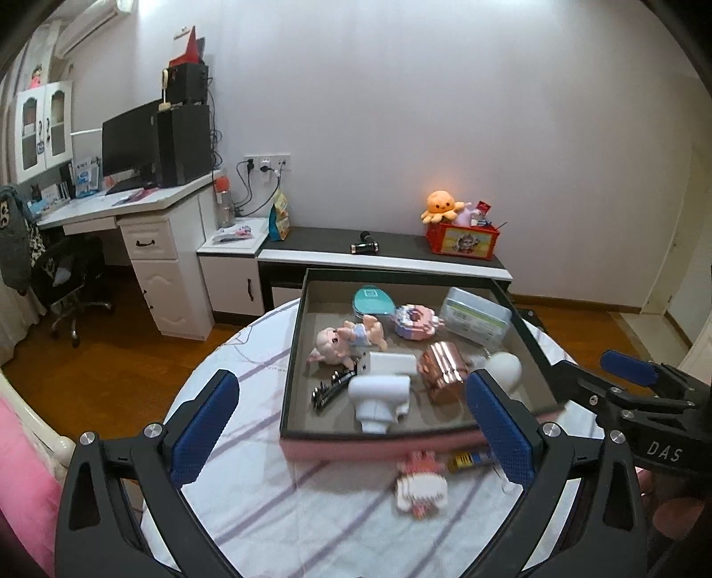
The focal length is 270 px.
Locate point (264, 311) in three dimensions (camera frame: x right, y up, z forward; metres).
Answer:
(-0.418, -0.094, 1.305)

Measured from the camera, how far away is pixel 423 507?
0.166 m

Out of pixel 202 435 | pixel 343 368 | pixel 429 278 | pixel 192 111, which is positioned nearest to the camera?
pixel 202 435

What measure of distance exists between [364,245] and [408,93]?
31.01 inches

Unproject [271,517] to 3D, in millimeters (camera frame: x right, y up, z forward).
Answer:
(-63, -182, 159)

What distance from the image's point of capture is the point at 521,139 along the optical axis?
3.588 feet

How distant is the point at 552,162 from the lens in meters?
1.131

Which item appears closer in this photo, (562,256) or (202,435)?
(202,435)

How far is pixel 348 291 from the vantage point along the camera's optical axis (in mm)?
378

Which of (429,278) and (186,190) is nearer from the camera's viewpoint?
(429,278)

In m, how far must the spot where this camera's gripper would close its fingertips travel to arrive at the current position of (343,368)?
0.170

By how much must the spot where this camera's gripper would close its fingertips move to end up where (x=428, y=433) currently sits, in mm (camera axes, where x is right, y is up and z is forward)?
(62, -74, 56)

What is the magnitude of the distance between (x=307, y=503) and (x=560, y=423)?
295mm

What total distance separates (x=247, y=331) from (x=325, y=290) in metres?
0.120

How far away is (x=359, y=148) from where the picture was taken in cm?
120.1

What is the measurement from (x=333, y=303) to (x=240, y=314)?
3.529 ft

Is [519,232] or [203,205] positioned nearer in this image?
[203,205]

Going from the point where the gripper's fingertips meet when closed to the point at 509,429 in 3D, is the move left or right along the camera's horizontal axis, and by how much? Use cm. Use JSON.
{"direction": "right", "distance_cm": 5.1}

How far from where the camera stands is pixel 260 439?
0.221m

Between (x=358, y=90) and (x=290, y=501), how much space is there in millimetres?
1418

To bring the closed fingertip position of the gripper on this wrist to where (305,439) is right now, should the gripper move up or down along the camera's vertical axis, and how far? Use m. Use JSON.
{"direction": "down", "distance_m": 0.074}

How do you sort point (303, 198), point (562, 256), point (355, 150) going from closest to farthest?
point (355, 150) → point (303, 198) → point (562, 256)

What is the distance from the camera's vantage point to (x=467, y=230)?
118.9 centimetres

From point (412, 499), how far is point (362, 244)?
1.092 metres

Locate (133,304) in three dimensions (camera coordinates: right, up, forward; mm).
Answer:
(-1408, -79, 1382)

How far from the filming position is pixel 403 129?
1.136 meters

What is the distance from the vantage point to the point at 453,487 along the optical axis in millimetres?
190
